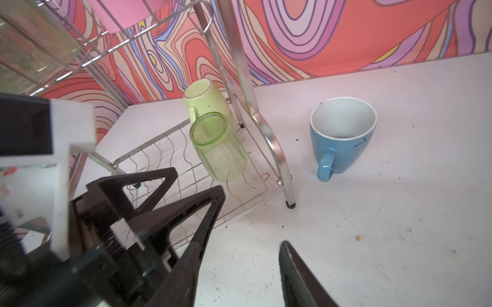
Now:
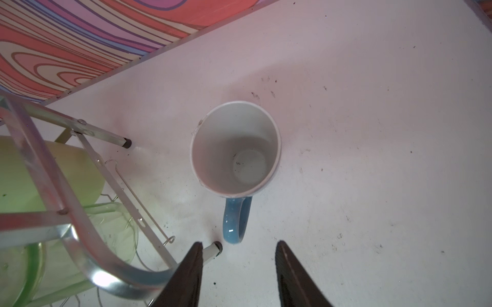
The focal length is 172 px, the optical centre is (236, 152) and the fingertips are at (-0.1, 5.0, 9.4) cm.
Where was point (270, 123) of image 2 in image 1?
[371, 111]
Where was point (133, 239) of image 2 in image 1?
[245, 163]
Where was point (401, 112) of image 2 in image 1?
out of view
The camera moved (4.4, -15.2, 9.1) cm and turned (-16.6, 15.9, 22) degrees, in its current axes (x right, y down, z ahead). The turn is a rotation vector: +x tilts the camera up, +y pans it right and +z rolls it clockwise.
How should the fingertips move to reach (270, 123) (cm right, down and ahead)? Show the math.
In image 1: (371, 111)
Lens distortion: small
Corrected for the turn = (371, 111) rotated by (16.6, -15.9, -22) degrees = (288, 24)
Shift in y = 24 − 123 = -99 px
Pixels from centre = 24 − 152 = -128 px
Depth = (focal length × move down − pixels from centre × move ahead) ÷ shift = (172 × (-15.2) − (-128) × 9.1) ÷ (-99) = (-2614.4 − (-1164.8)) ÷ (-99) = -1449.6 ÷ (-99) = 14.6 cm
Right of the camera = (x − centre x) × depth ÷ focal length = (270 − 236) × 14.6 ÷ 172 = 2.9 cm
Down from the camera = (y − centre y) × depth ÷ focal length = (123 − 152) × 14.6 ÷ 172 = -2.5 cm
Offset = (right, down, depth) − fingertips = (2.9, -2.5, 14.6) − (-0.1, 5.0, 9.4) = (3.0, -7.5, 5.2) cm
Is that point where the fingertips would close? no
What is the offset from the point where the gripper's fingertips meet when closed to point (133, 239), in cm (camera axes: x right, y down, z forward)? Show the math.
In image 1: (245, 163)
Lens distortion: small
Corrected for the turn = (245, 163) rotated by (16.6, -15.9, -22) degrees = (191, 118)
Shift in y = 118 − 239 = -121 px
Pixels from centre = 118 − 152 = -34 px
Depth = (focal length × move down − pixels from centre × move ahead) ÷ shift = (172 × (-15.2) − (-34) × 9.1) ÷ (-121) = (-2614.4 − (-309.4)) ÷ (-121) = -2305 ÷ (-121) = 19.0 cm
Right of the camera ≈ -11.4 cm
Down from the camera ≈ 8.9 cm
Offset = (right, down, depth) − fingertips = (-11.4, 8.9, 19.0) − (-0.1, 5.0, 9.4) = (-11.3, 3.9, 9.6) cm
Is that point where the fingertips would close? no
